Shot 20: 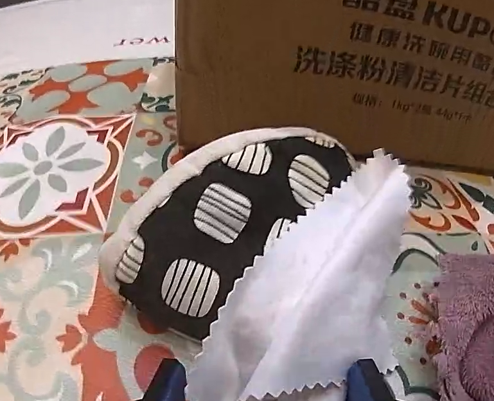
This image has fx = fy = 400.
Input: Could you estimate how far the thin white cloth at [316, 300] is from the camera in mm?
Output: approx. 113 mm
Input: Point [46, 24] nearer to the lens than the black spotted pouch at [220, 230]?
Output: no
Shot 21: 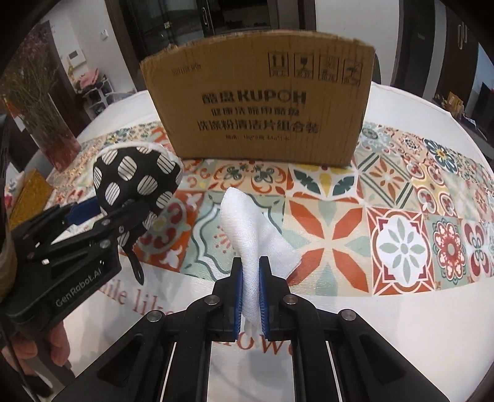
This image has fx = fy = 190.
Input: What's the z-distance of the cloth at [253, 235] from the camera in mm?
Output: approx. 123 mm
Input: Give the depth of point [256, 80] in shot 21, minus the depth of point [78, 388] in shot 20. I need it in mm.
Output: 28 mm
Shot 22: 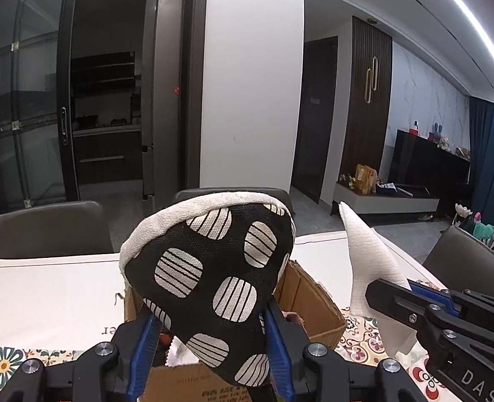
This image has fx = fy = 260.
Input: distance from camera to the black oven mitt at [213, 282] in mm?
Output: approx. 89 mm
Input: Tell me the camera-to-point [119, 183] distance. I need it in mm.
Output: approx. 3073 mm
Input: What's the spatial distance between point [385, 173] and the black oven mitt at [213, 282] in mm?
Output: approx. 3441 mm
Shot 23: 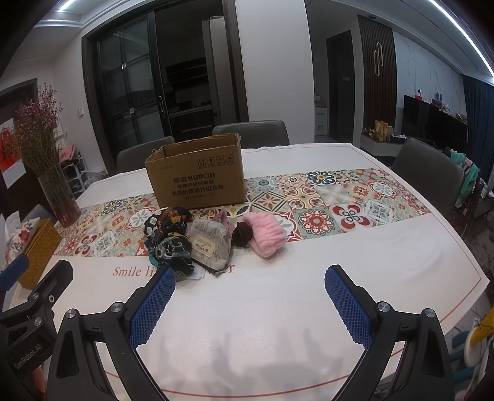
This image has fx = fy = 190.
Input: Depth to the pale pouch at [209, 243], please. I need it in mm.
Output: approx. 335 mm
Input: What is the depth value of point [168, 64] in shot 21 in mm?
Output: approx. 132 mm
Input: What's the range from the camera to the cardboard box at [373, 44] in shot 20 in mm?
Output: approx. 162 mm
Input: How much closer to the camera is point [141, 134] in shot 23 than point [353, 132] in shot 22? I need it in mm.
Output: 1035 mm
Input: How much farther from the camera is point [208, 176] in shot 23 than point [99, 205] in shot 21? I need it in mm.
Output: 307 mm
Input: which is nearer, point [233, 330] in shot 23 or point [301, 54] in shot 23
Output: point [233, 330] in shot 23
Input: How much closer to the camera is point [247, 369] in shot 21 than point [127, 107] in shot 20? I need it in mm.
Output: 124 mm
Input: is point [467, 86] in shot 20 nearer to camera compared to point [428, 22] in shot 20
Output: no
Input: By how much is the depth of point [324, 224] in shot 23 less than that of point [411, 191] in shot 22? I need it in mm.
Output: 2576 mm
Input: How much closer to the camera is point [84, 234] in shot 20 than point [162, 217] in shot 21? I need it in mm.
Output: 46 mm
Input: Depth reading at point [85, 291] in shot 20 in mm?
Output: approx. 142 mm
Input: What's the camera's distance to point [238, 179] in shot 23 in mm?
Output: approx. 440 mm
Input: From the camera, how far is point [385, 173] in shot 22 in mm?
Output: approx. 2989 mm
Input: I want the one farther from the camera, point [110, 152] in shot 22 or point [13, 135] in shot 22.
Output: point [110, 152] in shot 22
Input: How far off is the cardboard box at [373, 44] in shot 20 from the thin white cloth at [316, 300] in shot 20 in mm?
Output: approx. 118 mm
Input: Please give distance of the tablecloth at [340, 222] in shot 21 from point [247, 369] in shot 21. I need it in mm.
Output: approx. 162 mm
